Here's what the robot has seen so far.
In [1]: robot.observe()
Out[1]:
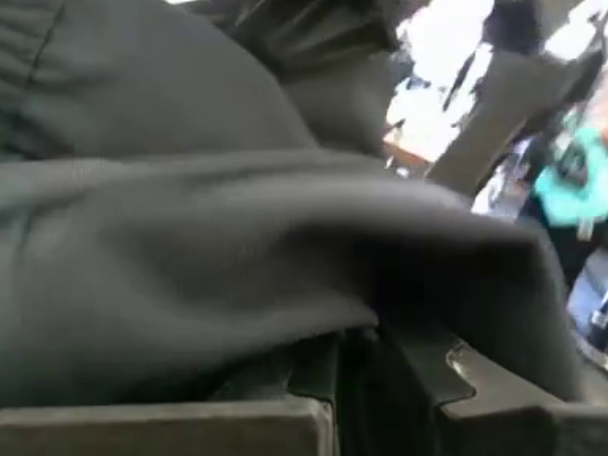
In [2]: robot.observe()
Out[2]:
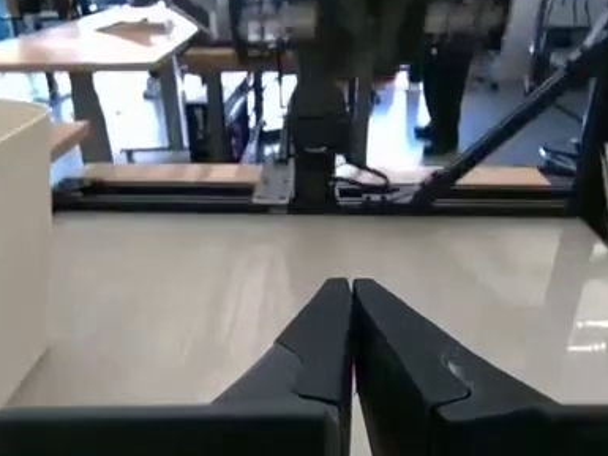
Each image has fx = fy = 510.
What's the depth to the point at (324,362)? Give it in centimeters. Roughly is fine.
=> Around 7 cm.
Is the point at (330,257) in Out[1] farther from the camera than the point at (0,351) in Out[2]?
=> No.
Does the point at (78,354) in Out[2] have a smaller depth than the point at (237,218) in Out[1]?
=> No.
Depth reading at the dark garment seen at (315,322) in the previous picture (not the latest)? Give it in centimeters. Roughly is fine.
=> Around 8 cm.
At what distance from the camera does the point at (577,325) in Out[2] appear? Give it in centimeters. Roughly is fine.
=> Around 49 cm.
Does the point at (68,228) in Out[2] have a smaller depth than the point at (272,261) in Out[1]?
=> No.
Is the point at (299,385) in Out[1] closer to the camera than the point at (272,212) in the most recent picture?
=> Yes.
